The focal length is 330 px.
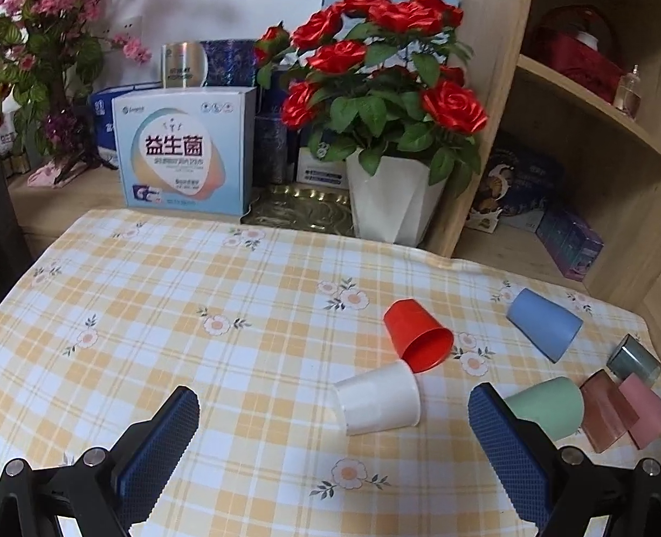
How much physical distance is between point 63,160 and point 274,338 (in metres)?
0.846

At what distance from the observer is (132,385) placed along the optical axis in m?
0.270

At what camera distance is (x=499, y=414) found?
0.084 metres

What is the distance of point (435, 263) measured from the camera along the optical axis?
0.495m

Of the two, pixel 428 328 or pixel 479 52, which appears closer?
pixel 428 328

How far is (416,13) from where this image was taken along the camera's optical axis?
25.5 cm

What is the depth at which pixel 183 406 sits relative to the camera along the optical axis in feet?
0.306

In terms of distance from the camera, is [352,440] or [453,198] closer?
[352,440]

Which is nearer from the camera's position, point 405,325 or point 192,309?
point 405,325

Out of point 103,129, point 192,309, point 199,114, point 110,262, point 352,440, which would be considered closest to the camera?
point 352,440

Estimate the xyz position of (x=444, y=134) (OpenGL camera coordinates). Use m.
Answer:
(0.128, 0.154, -0.341)

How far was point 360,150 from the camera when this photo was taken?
429 mm

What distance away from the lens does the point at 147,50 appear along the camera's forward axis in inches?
20.37

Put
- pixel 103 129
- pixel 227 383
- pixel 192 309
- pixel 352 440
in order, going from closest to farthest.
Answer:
pixel 352 440, pixel 227 383, pixel 192 309, pixel 103 129

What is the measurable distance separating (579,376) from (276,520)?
0.427 meters

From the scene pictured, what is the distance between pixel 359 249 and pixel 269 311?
17.9 cm

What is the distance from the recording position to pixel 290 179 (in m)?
0.710

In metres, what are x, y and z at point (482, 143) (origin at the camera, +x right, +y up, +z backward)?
(0.196, 0.165, -0.380)

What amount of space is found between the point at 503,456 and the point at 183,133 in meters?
0.583

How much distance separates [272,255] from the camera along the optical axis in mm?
462

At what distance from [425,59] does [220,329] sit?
14.26 inches

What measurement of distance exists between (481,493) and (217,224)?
508 millimetres

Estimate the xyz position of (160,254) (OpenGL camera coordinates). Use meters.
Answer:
(-0.243, 0.024, -0.434)
